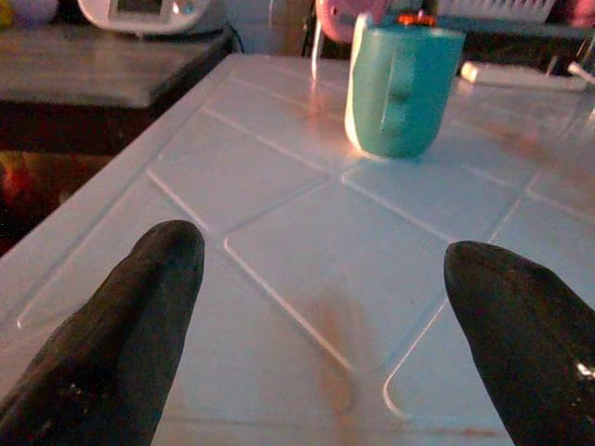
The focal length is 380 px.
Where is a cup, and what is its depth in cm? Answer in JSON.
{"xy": [403, 65], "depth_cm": 24.1}
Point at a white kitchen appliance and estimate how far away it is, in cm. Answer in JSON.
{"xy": [141, 18], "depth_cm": 71.4}
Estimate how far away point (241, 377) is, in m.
0.13
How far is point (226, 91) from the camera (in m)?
0.46
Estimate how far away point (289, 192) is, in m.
0.25
